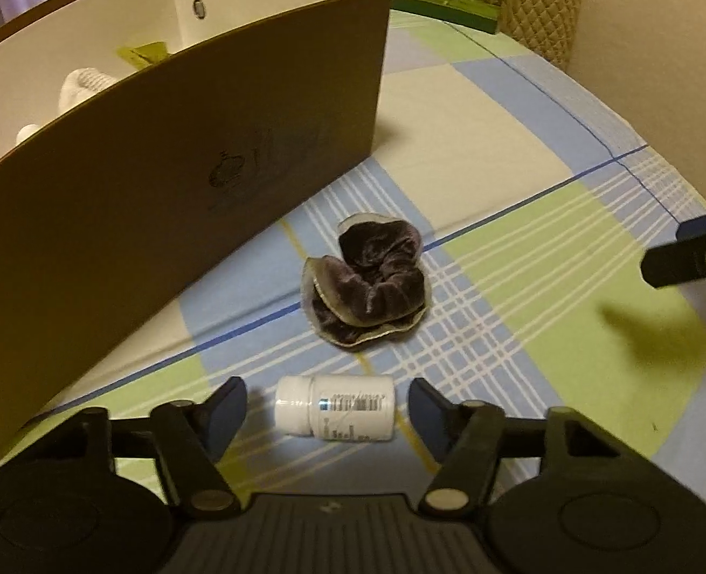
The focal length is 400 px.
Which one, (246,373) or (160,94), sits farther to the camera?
(246,373)

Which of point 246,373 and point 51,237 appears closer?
point 51,237

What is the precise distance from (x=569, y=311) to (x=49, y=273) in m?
0.25

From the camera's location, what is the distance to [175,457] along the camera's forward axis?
2.80 inches

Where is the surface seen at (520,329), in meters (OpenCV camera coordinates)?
(0.088, 0.022, 0.198)

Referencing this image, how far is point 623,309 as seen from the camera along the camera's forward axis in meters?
0.21

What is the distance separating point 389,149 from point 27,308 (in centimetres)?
23.3

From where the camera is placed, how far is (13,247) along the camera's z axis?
0.318ft

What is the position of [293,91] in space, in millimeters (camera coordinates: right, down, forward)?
(-26, -87, 163)

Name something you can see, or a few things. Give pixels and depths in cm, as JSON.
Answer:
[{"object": "checked tablecloth", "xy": [530, 291], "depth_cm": 21.2}, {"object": "dark velvet scrunchie", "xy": [368, 285], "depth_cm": 17.1}, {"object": "brown cardboard box", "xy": [142, 199], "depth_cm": 13.5}, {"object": "small white bottle", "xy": [336, 413], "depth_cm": 14.6}]

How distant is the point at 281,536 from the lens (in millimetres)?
52

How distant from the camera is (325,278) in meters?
0.17

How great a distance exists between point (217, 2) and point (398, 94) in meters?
0.17

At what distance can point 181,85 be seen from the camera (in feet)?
0.38

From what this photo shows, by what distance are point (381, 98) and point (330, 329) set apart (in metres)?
0.21

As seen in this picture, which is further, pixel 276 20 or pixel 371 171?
pixel 371 171

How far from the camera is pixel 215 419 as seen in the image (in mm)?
110

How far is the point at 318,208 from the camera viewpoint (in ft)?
0.76
